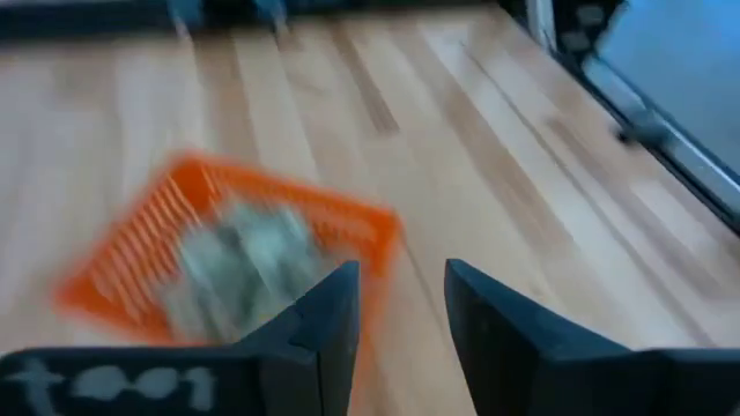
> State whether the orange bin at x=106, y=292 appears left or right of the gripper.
Left.
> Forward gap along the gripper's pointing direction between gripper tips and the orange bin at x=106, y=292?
0.080 m.
